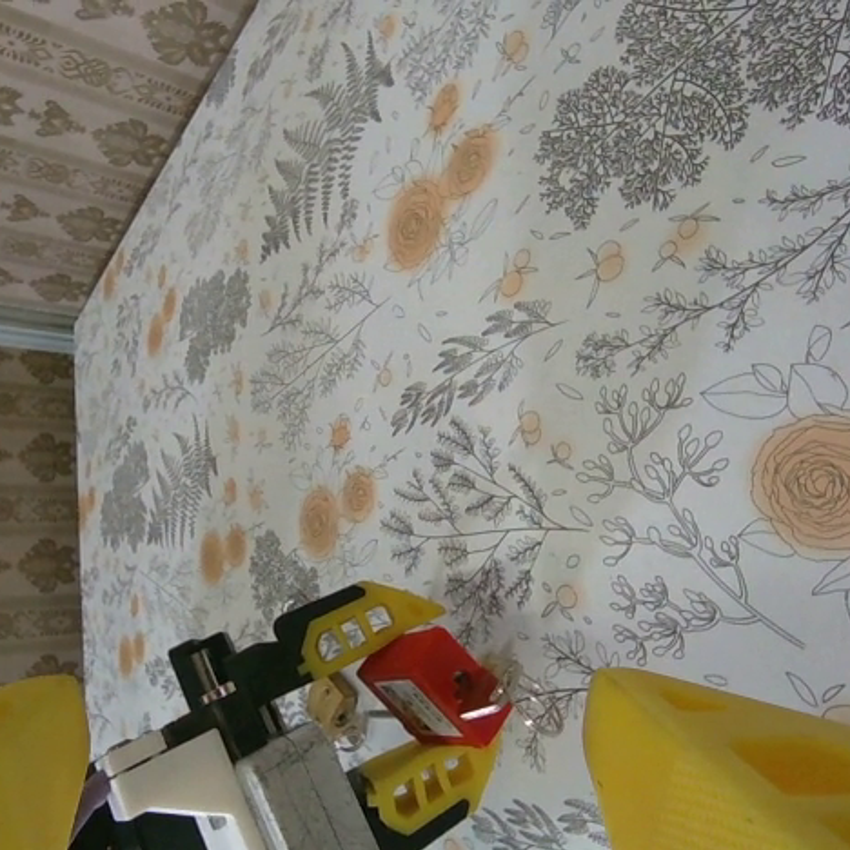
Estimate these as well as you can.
The remaining forward travel before the fingers are even with the red padlock located at (424, 676) is 4.3 inches.
To line up with the red padlock located at (424, 676), the gripper must shift right.
